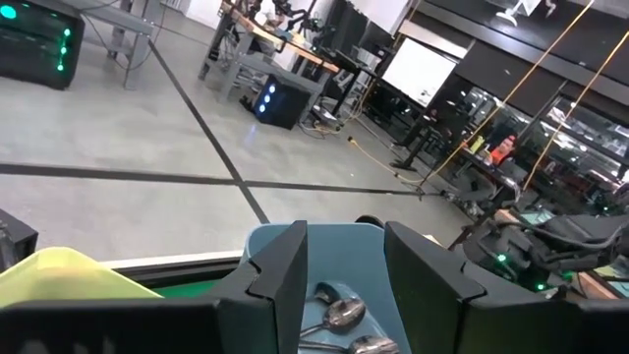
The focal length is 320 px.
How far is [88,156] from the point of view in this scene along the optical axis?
5.447 feet

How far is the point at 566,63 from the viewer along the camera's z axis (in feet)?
12.716

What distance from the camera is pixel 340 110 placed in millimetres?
4932

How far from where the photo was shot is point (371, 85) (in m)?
5.491

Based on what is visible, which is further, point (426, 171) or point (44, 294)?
point (426, 171)

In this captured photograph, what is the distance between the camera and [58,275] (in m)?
0.253

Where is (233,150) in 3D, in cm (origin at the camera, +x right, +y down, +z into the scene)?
(-67.0, -23.1, 252.8)

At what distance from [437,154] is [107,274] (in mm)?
4885

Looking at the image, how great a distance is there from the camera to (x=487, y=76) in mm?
4435

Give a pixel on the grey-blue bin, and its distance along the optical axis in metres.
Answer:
(339,258), 0.479 metres

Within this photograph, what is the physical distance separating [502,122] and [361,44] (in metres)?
2.147

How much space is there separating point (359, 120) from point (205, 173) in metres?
3.898

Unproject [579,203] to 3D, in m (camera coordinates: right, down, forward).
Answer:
(3.104, 0.274, 3.737)

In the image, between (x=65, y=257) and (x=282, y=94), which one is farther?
(x=282, y=94)

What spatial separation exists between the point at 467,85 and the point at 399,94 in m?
1.045

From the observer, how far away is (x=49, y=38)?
6.115ft

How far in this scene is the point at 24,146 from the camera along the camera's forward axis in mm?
1505

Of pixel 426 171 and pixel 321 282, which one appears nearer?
pixel 321 282
